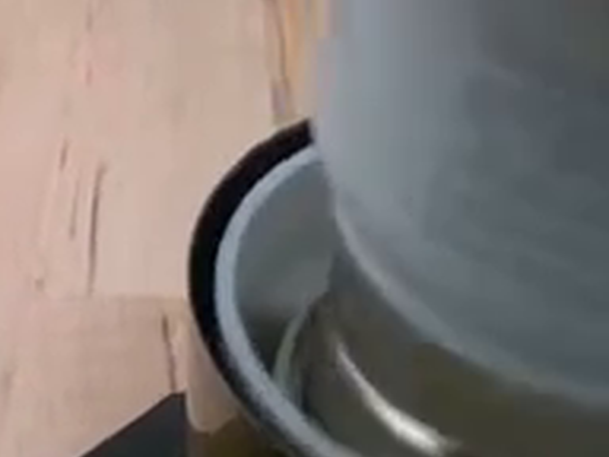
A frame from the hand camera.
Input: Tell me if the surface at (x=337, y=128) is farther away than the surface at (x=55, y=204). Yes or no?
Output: No
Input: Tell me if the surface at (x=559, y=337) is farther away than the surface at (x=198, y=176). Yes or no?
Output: No
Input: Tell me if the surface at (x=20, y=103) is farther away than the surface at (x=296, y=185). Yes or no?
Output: Yes
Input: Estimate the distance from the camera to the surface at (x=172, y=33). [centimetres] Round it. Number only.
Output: 25
